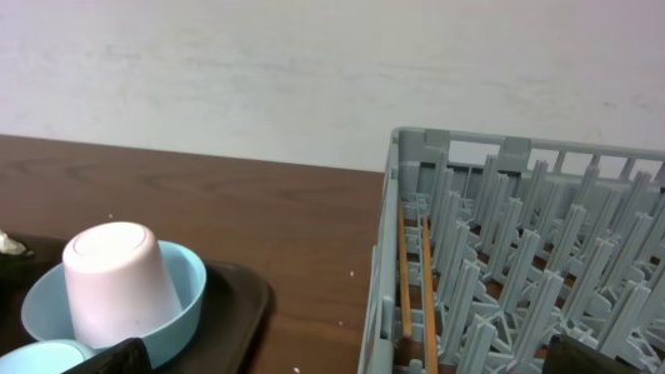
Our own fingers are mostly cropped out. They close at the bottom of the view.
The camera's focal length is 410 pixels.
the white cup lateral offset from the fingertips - 13.6 cm to the left
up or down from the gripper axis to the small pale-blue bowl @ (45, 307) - down
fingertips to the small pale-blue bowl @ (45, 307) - 27.3 cm
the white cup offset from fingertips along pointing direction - 13.9 cm
